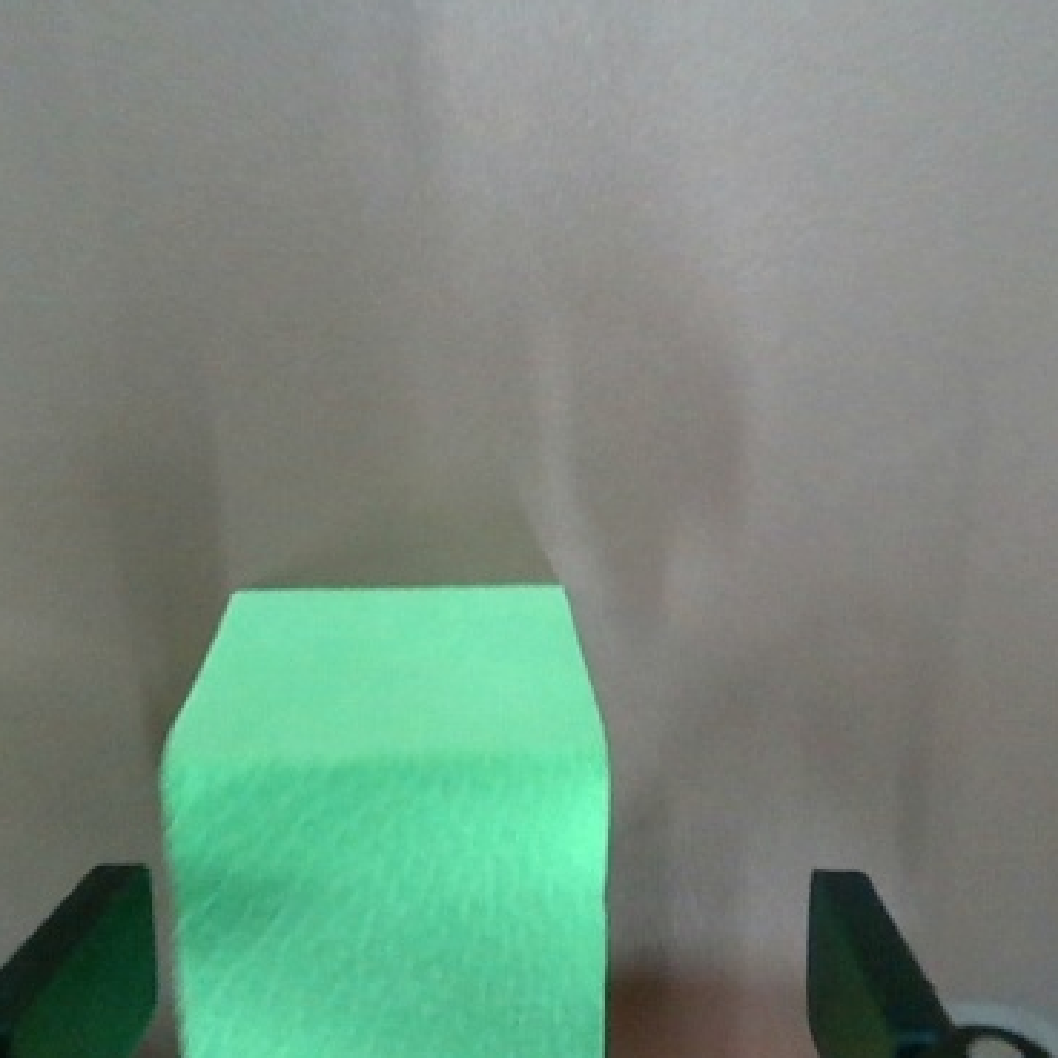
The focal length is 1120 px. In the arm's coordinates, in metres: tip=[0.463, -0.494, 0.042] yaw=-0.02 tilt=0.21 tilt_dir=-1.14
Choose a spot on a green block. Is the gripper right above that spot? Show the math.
Green block: pixel (388, 861)
Spot straight below the gripper: (481, 934)
Error right in the picture: about -0.011 m
Error up in the picture: about 0.023 m
Picture right, in the arm's axes = (cos(yaw), sin(yaw)) = (cos(-0.02), sin(-0.02)) = (1.000, -0.020)
Picture up, in the arm's axes = (-sin(yaw), cos(yaw)) = (0.020, 1.000)
Move = error right * picture right + error up * picture up = -0.011 * (1.000, -0.020) + 0.023 * (0.020, 1.000) = (-0.011, 0.023) m
Target = tip + move = (0.463, -0.494) + (-0.011, 0.023) = (0.452, -0.471) m
Distance to move = sqrt((-0.011)^2 + 0.023^2) = 0.025 m
Lined up (within 0.02 m)? 0.025 >= 0.02, so no
